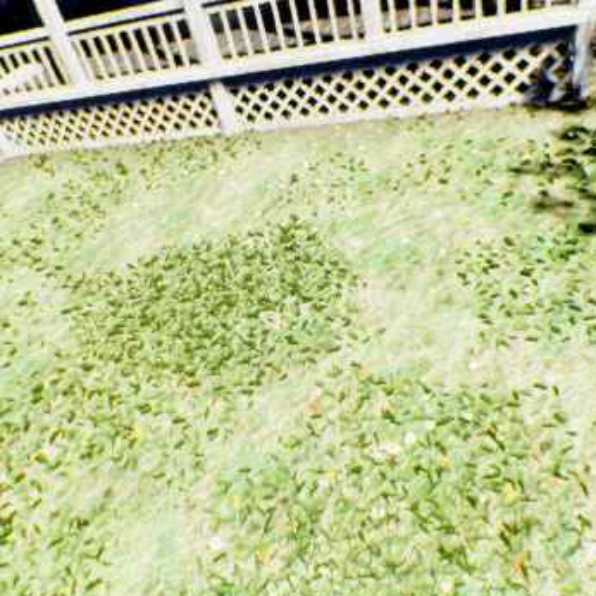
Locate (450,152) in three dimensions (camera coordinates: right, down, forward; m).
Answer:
(1.85, -1.79, 6.74)

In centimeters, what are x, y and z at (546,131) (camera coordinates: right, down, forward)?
(298, -201, 668)

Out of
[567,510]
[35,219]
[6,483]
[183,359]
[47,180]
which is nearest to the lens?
[567,510]

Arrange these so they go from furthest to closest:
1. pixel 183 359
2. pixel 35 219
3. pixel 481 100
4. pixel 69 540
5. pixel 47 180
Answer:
pixel 47 180
pixel 35 219
pixel 481 100
pixel 183 359
pixel 69 540

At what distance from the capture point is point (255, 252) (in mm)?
6040

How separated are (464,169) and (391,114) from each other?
198 cm

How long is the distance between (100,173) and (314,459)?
6.77 metres

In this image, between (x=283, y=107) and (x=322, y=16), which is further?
(x=322, y=16)

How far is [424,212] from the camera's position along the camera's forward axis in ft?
19.6

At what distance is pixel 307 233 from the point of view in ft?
19.9

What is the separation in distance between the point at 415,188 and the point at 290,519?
4.08 m

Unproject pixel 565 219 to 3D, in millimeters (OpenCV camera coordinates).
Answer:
(2555, -761, 5357)

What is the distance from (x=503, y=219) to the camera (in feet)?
18.3

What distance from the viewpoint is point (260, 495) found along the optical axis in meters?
3.85

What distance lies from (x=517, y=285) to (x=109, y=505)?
12.3 ft

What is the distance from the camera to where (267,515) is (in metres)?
3.72

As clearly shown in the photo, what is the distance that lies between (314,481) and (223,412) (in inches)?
38.5

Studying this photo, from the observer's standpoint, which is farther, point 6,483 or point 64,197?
point 64,197

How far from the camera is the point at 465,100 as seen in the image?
756 centimetres

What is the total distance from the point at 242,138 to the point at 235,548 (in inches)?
257

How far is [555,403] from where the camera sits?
384cm

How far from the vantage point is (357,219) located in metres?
6.16

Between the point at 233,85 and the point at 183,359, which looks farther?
the point at 233,85
